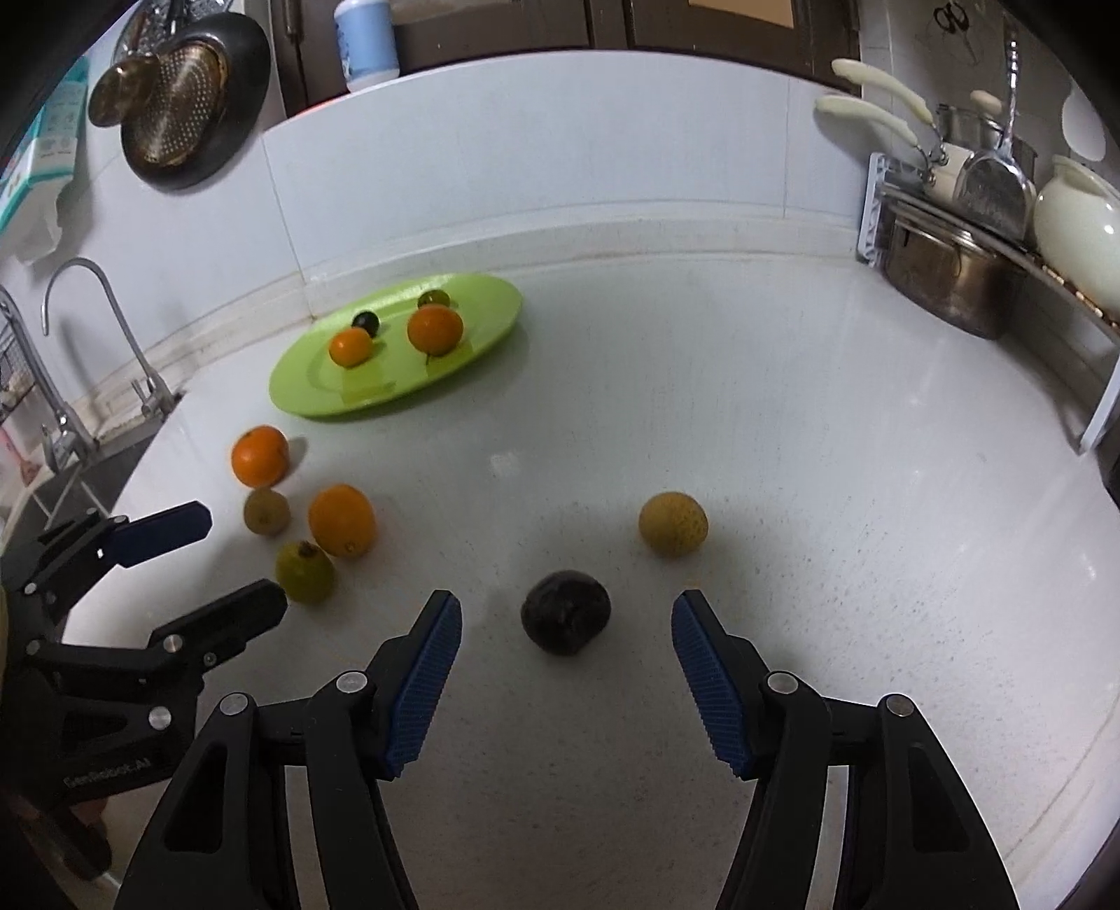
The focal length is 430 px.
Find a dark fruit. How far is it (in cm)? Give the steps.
Location: (565, 607)
Opposite edges: (531, 640), (598, 582)
Apparent size = sqrt((598 - 531)**2 + (640 - 582)**2) = 89 px
True size ~ 3.0 cm
Depth = focal length * true size / apparent size = 430 * 3.0 / 89 = 14.5 cm
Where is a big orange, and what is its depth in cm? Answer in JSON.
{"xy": [258, 459], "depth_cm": 21.0}
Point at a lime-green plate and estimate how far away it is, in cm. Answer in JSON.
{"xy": [309, 383], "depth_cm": 28.8}
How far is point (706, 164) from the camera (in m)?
0.367
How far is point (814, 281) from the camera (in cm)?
37.9
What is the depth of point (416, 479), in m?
0.218
